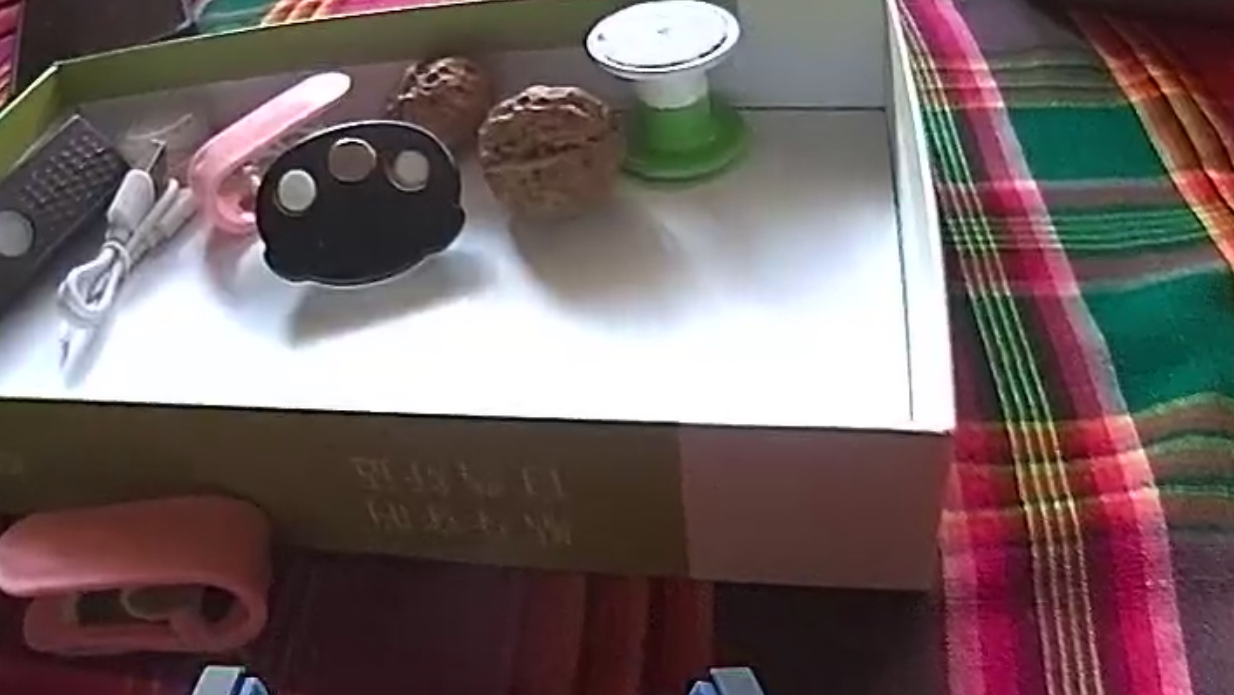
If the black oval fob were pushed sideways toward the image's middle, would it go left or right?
right
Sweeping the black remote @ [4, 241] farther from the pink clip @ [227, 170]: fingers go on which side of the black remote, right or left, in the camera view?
right
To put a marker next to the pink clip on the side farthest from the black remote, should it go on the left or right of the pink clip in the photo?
right
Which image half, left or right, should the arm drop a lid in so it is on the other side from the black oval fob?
right
